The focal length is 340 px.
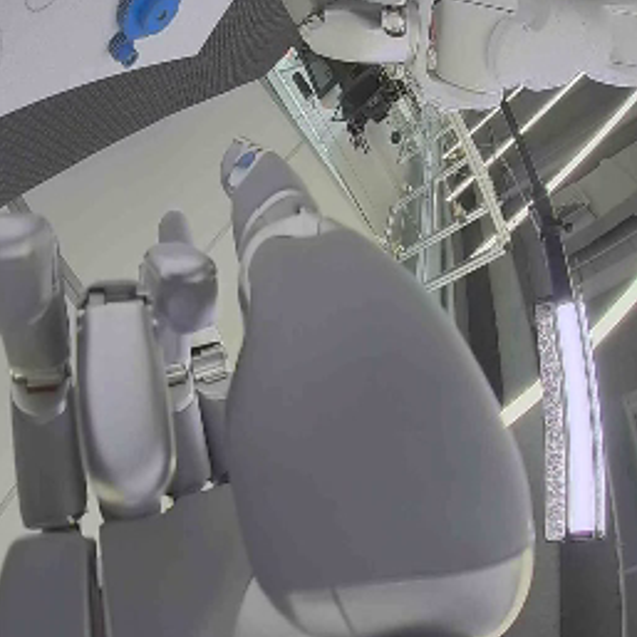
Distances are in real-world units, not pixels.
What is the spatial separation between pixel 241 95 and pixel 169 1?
3.914 feet

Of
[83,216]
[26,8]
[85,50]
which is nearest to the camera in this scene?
[26,8]

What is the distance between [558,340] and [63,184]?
1336mm

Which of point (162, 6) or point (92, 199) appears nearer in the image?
point (162, 6)

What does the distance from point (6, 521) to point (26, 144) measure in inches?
43.06

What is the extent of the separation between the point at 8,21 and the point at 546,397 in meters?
0.81

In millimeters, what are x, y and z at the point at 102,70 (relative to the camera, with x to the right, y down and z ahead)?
(-194, -182, 229)

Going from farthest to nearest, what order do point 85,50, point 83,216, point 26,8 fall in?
1. point 83,216
2. point 85,50
3. point 26,8

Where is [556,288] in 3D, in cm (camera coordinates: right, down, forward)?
(50.6, -4.0, 61.9)

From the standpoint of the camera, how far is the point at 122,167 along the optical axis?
0.93 m

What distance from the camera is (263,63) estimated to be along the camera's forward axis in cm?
65.2

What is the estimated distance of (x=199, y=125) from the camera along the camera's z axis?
3.688ft

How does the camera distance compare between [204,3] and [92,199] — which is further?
[92,199]

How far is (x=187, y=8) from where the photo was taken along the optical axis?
258mm

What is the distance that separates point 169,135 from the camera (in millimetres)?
1046

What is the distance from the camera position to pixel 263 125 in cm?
132.0

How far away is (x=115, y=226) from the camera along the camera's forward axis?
2.985ft

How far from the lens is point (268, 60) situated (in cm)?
66.2

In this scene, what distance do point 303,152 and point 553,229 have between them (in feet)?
3.37

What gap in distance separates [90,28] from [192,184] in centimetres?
99.2

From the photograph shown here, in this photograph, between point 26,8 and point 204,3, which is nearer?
point 26,8

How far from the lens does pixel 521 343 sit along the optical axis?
248.6 cm

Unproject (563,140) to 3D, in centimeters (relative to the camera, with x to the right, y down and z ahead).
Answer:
(293.6, -157.3, 315.6)
